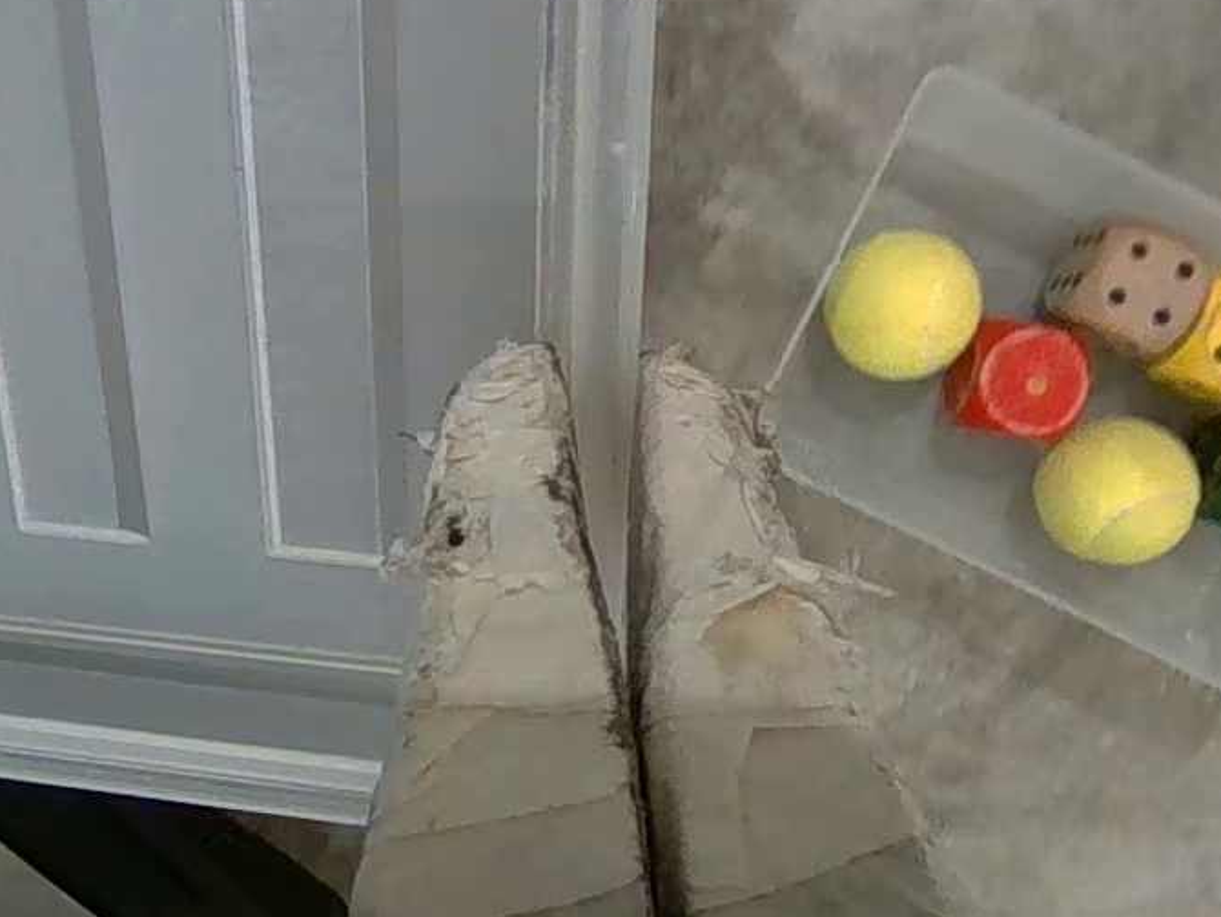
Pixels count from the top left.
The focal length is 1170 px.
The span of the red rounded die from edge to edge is 0.058 m.
